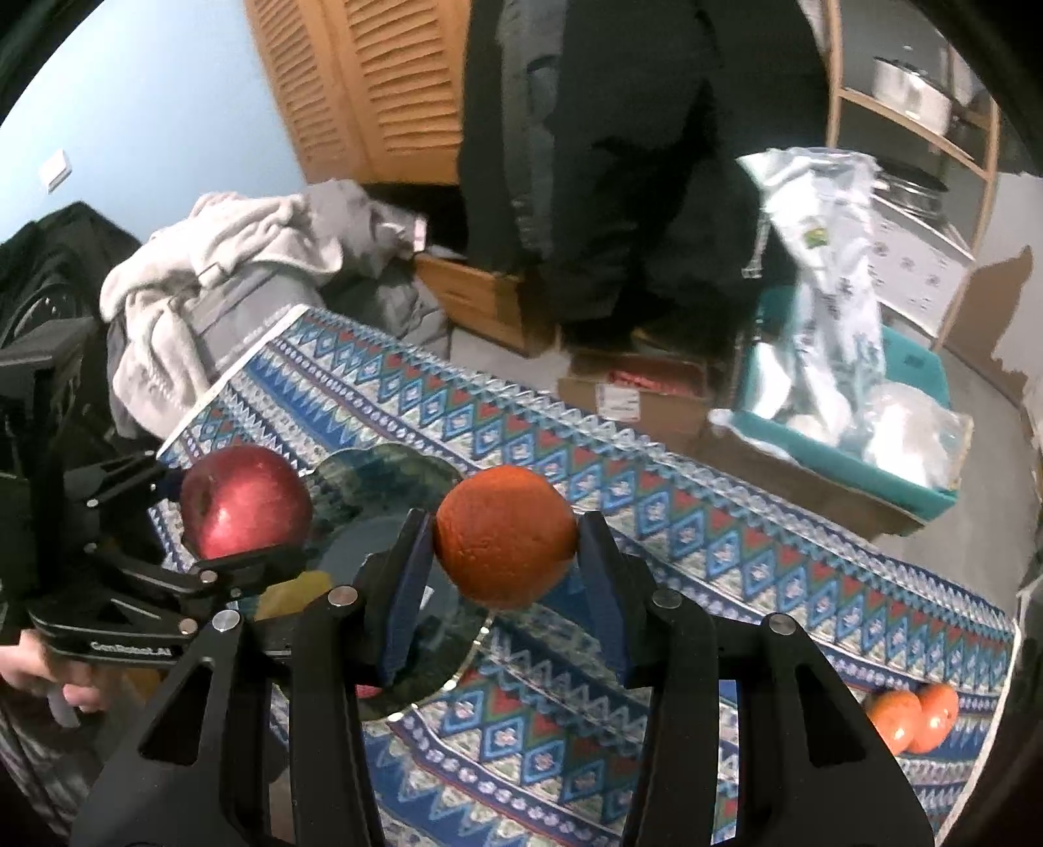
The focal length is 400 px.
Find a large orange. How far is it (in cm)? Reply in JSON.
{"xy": [505, 530], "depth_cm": 11.0}
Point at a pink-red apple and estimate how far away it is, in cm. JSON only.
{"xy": [244, 498], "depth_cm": 14.5}
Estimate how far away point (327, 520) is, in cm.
37.0
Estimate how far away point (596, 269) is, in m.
0.486
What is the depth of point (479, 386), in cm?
41.9
